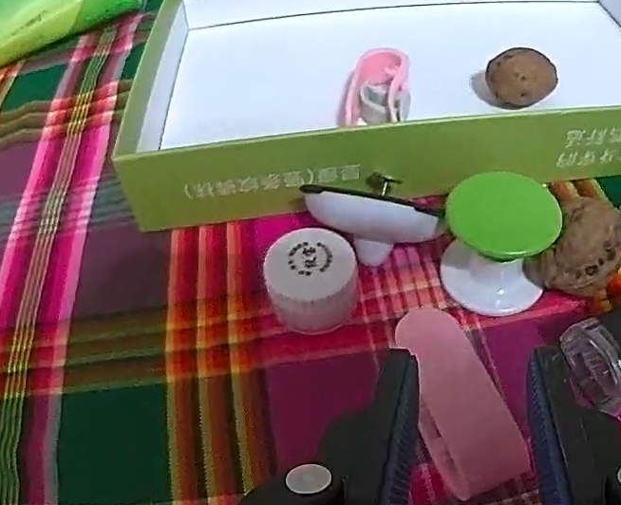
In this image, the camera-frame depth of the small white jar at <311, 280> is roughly 164 millimeters.
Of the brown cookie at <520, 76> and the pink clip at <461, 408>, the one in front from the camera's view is the pink clip.
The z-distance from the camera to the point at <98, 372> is 175 millimeters.
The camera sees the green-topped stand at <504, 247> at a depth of 149 millimeters.
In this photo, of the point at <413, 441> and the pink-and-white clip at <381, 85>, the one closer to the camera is the point at <413, 441>.
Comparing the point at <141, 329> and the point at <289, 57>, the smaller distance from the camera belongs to the point at <141, 329>.
